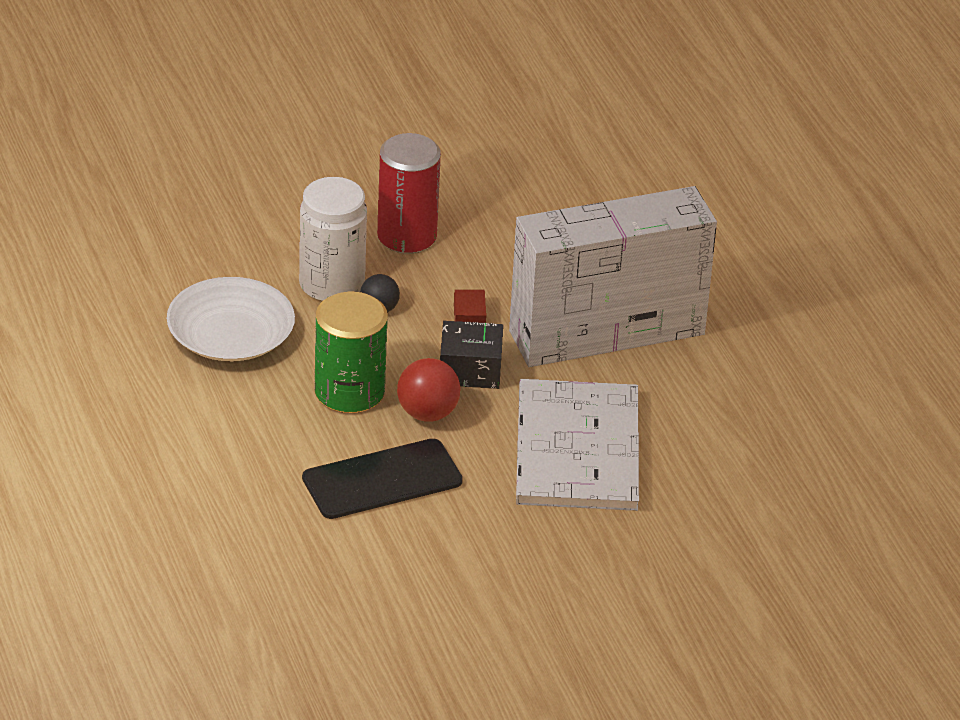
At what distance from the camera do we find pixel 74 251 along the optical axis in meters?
4.031

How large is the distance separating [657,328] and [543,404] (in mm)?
172

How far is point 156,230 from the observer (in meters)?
4.066

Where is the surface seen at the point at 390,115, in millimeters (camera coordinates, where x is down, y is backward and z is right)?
(-282, -4246, -103)

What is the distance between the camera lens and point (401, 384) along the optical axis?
3815mm

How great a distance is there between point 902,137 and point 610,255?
0.558 metres

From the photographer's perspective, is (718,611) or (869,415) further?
(869,415)

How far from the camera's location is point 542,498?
3.747 meters

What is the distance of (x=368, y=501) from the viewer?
373.3cm

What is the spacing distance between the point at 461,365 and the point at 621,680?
1.495 ft

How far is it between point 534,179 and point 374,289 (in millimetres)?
310

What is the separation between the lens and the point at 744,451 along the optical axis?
12.560 ft

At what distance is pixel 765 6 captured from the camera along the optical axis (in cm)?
444.7

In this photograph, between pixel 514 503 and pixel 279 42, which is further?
pixel 279 42

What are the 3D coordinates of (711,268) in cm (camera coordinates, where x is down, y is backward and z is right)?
(-9.7, -390.9, 24.5)

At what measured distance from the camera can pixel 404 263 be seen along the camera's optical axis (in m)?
4.040

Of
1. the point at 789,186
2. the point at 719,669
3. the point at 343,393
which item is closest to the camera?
the point at 719,669
